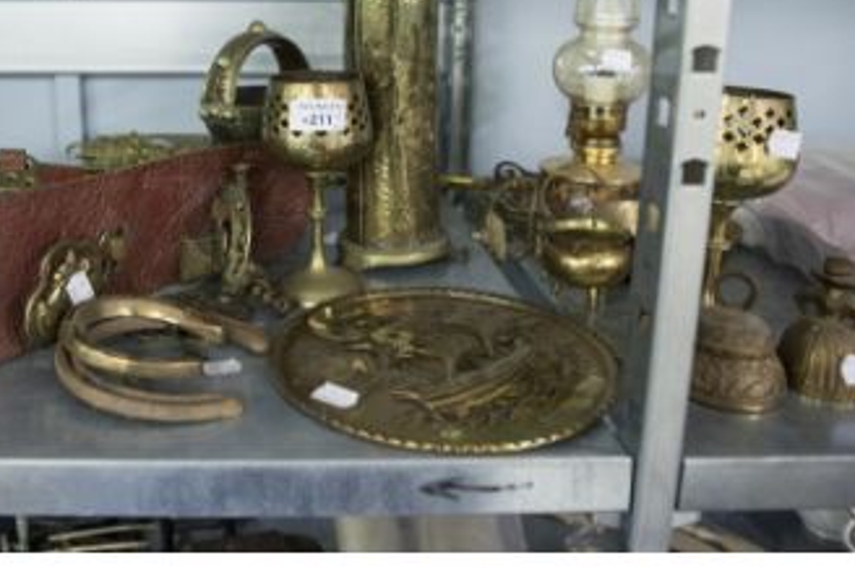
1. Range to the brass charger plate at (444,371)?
around 699 millimetres
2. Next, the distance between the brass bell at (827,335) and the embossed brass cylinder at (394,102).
around 328 millimetres
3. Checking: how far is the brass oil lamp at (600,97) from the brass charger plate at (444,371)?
around 293 millimetres
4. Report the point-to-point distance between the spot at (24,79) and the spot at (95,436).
around 571 millimetres
